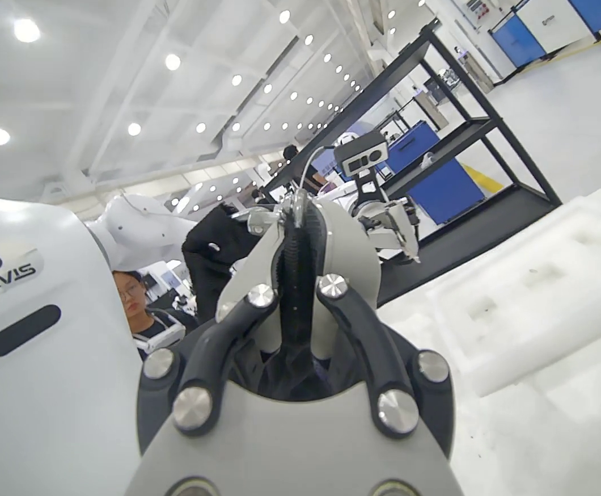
depth reading for the spot at pixel column 68, row 108 (m): 3.10
distance camera to the spot at pixel column 526, row 87 (m): 2.73
estimated depth of the spot at pixel column 410, row 306 (m): 0.59
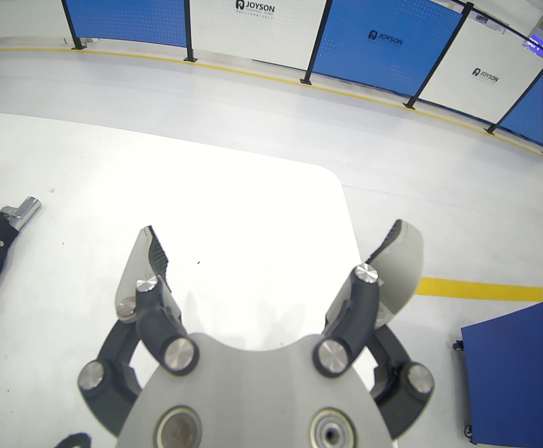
depth reading for the spot at pixel column 411, row 132 (m): 2.11
distance camera to the spot at pixel column 267, row 100 (m): 1.94
estimated depth of the spot at pixel column 53, row 197 (m): 0.28
